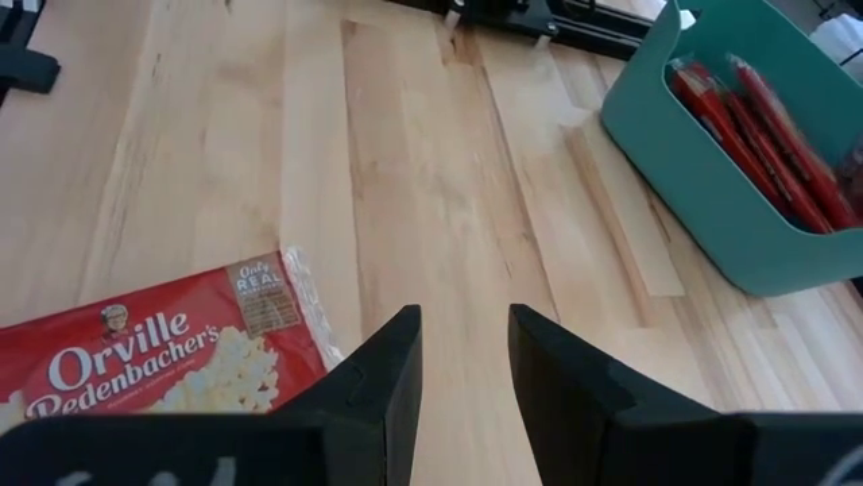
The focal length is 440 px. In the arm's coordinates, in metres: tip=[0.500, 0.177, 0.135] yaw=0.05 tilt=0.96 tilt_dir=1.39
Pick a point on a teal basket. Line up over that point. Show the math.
Teal basket: pixel (774, 258)
Where the gripper would land: (362, 426)
Error right in the image: about 0.307 m
Error up in the image: about 0.132 m
Image right, in the arm's axes = (cos(yaw), sin(yaw)) = (cos(0.05), sin(0.05)) = (0.999, 0.050)
Image up, in the arm's axes = (-sin(yaw), cos(yaw)) = (-0.050, 0.999)
Move = error right * image right + error up * image up = 0.307 * (0.999, 0.050) + 0.132 * (-0.050, 0.999) = (0.300, 0.147) m
New position = tip + move = (0.500, 0.177) + (0.300, 0.147) = (0.800, 0.324) m
Length of the move = sqrt(0.300^2 + 0.147^2) = 0.334 m
Lined up before the move (within 0.02 m)? 0.334 >= 0.02, so no
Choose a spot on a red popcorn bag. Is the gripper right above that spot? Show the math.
Red popcorn bag: pixel (208, 343)
Where the gripper would land: (362, 426)
Error right in the image: about -0.080 m
Error up in the image: about 0.029 m
Image right, in the arm's axes = (cos(yaw), sin(yaw)) = (cos(0.05), sin(0.05)) = (0.999, 0.050)
Image up, in the arm's axes = (-sin(yaw), cos(yaw)) = (-0.050, 0.999)
Move = error right * image right + error up * image up = -0.080 * (0.999, 0.050) + 0.029 * (-0.050, 0.999) = (-0.081, 0.025) m
New position = tip + move = (0.500, 0.177) + (-0.081, 0.025) = (0.419, 0.202) m
Length of the move = sqrt((-0.081)^2 + 0.025^2) = 0.085 m
Lined up (within 0.02 m)? 0.085 >= 0.02, so no
